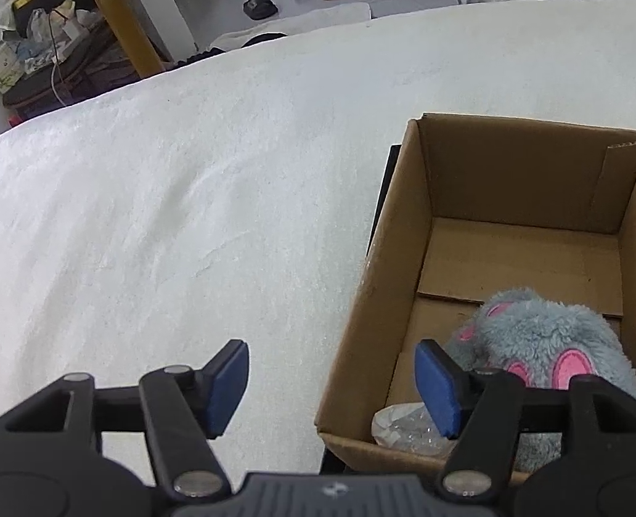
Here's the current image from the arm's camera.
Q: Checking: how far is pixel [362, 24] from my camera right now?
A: 56.0 cm
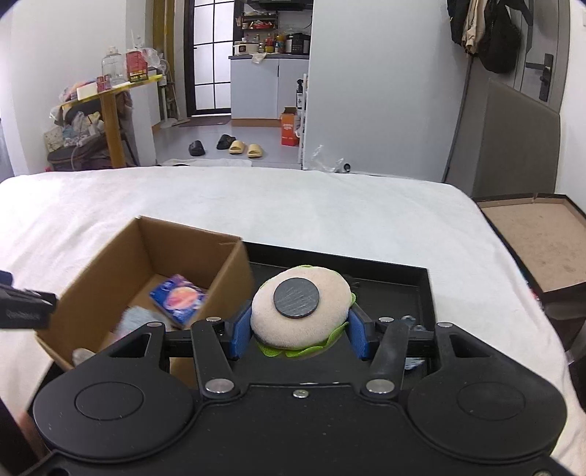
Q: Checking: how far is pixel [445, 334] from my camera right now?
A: 7.8 cm
